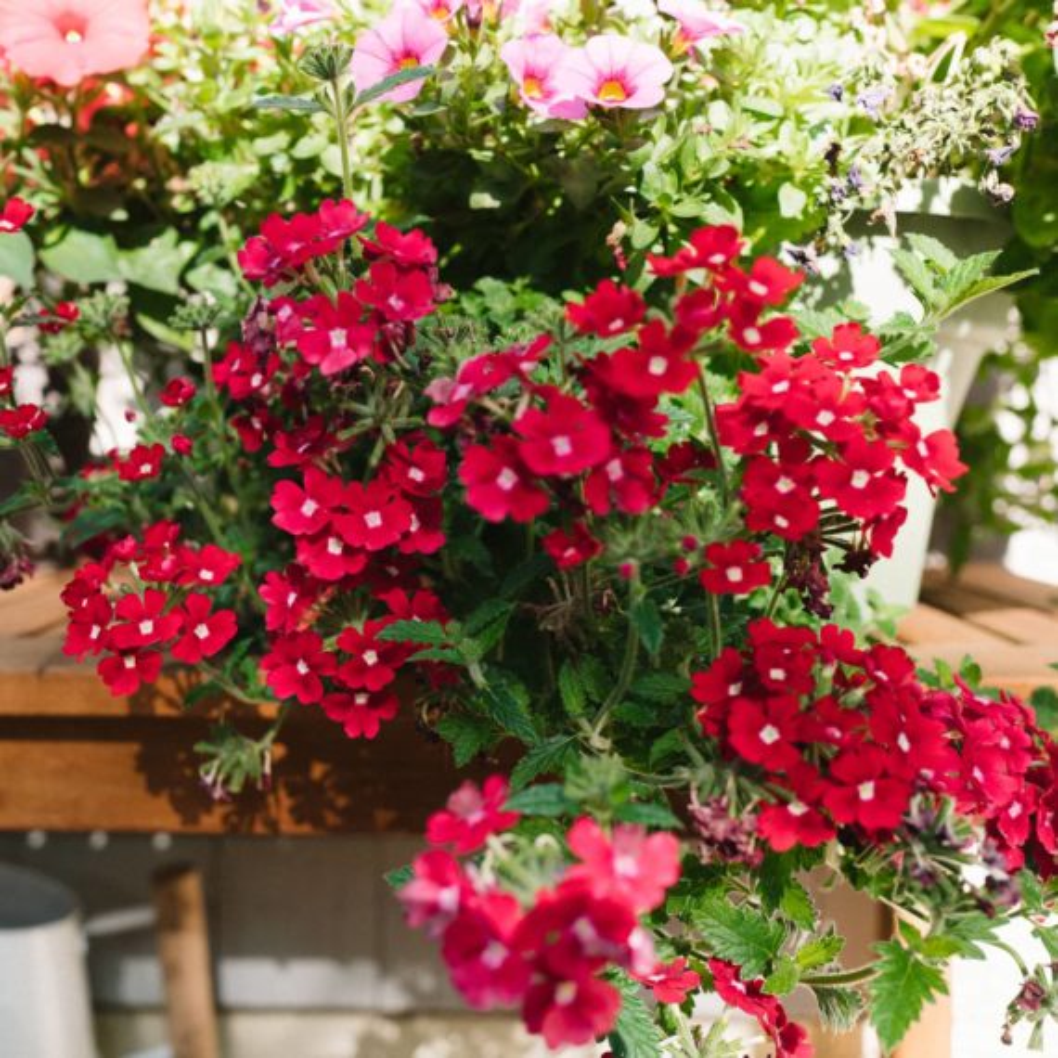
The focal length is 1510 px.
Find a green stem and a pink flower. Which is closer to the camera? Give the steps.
Green stem: pixel (713, 437), depth ~ 42.2 cm
Pink flower: pixel (617, 73), depth ~ 49.8 cm
Comparison: 42.2 < 49.8
Answer: green stem
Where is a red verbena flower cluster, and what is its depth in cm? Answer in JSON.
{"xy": [544, 917], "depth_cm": 33.8}
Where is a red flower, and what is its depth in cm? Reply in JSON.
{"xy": [624, 862], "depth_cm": 35.2}
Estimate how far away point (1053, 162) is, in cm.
56.4
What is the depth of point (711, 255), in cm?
40.8
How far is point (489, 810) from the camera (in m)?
0.371
